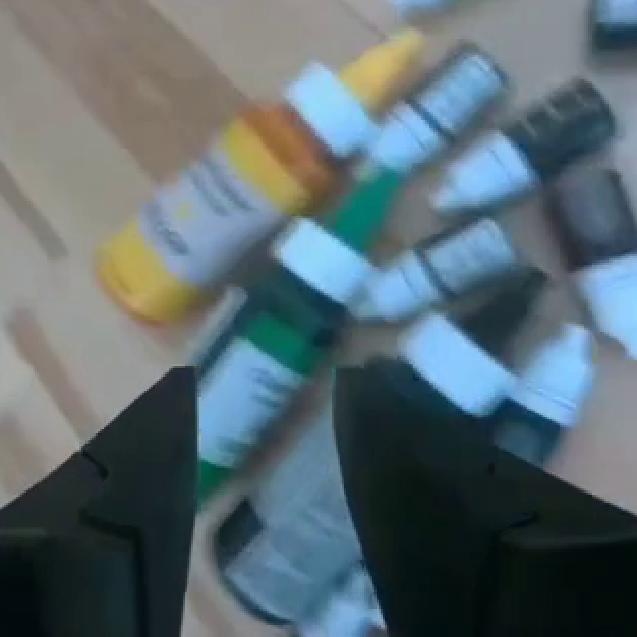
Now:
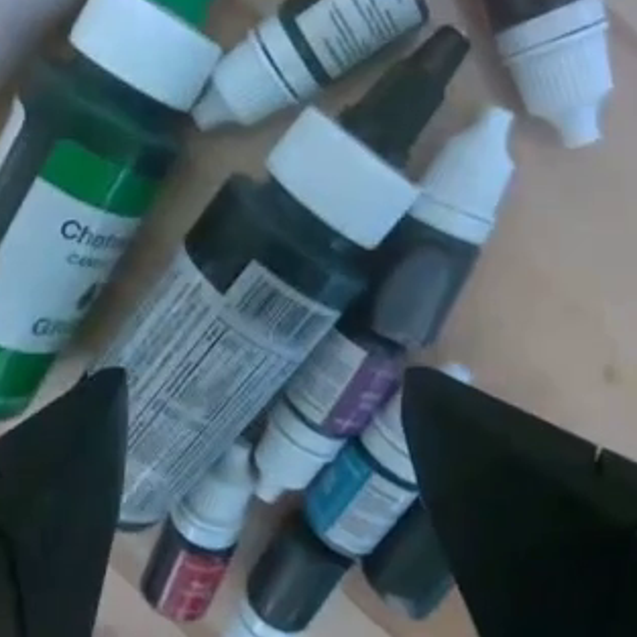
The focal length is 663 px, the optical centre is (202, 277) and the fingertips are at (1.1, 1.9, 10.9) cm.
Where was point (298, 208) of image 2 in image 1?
[423, 382]
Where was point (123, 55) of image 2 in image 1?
[307, 265]
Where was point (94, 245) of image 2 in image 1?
[273, 390]
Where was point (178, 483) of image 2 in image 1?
[308, 587]
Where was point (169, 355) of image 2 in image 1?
[319, 473]
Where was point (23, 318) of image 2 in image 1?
[216, 436]
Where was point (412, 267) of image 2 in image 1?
[510, 437]
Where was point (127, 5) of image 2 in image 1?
[313, 234]
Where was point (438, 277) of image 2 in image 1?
[531, 448]
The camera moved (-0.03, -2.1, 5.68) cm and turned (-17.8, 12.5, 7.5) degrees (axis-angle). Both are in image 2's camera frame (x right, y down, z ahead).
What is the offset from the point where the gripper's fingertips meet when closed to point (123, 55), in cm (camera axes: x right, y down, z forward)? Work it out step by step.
In image 1: (307, 265)
Lens distortion: small
Corrected for the turn = (307, 265) rotated by (17.8, -12.5, -7.5) degrees = (146, 47)
Shift in x = 146 - 123 = 23 px
Pixels from centre = 146 - 202 = -56 px
Depth = (focal length × move right - pixels from centre × move ahead) / shift = (663 × (-0.03) - (-56) × 5.68) / 23 = (-19.89 - (-318.08)) / 23 = 298.19 / 23 = 13.0 cm
Right of the camera = (x - centre x) × depth / focal length = (123 - 202) × 13.0 / 663 = -1.5 cm
Down from the camera = (y - centre y) × depth / focal length = (55 - 277) × 13.0 / 663 = -4.4 cm
From the fingertips = (right, down, depth) - fingertips = (-1.5, -4.4, 13.0) - (1.1, 1.9, 10.9) = (-2.6, -6.3, 2.1) cm
Between the fingers? no
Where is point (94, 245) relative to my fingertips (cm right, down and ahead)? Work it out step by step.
In image 1: (273, 390)
Lens distortion: small
Corrected for the turn = (273, 390) rotated by (17.8, -12.5, -7.5) degrees = (128, 181)
Shift in y = 181 - 245 = -64 px
Pixels from centre = 181 - 277 = -96 px
Depth = (focal length × move down - pixels from centre × move ahead) / shift = (663 × (-2.1) - (-96) × 5.68) / (-64) = (-1392.3 - (-545.28)) / (-64) = -847.02 / (-64) = 13.2 cm
Right of the camera = (x - centre x) × depth / focal length = (94 - 202) × 13.2 / 663 = -2.2 cm
Down from the camera = (y - centre y) × depth / focal length = (245 - 277) × 13.2 / 663 = -0.6 cm
From the fingertips = (right, down, depth) - fingertips = (-2.2, -0.6, 13.2) - (1.1, 1.9, 10.9) = (-3.3, -2.5, 2.3) cm
Between the fingers? no
